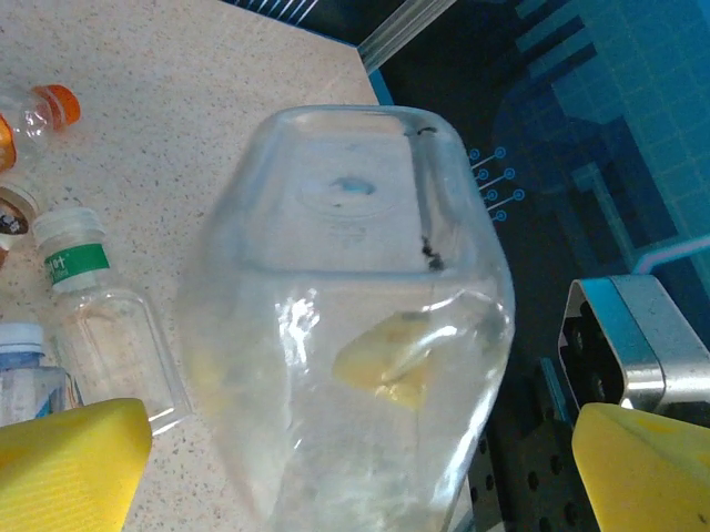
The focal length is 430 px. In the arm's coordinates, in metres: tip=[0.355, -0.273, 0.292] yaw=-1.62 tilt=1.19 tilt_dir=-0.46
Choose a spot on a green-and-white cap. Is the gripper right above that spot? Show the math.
Green-and-white cap: at (74, 244)
Where the gripper would land: (46, 483)
Gap right in the picture ≈ -0.040 m, after correcting for the viewing angle (in raw pixels, the point is right of the landing spot)
Gap up in the picture ≈ 0.136 m
Picture right, in the arm's axes = (cos(yaw), sin(yaw)) = (cos(-1.62), sin(-1.62)) = (-0.049, -0.999)
Picture up, in the arm's axes = (-sin(yaw), cos(yaw)) = (0.999, -0.049)
Move = gap right · picture right + gap up · picture up = -0.040 · (-0.049, -0.999) + 0.136 · (0.999, -0.049) = (0.138, 0.033) m
New position = tip + move = (0.355, -0.273) + (0.138, 0.033) = (0.493, -0.240) m
Distance to move = √(0.138² + 0.033²) = 0.142 m
Lined up (within 0.02 m)? 0.142 ≥ 0.02, so no
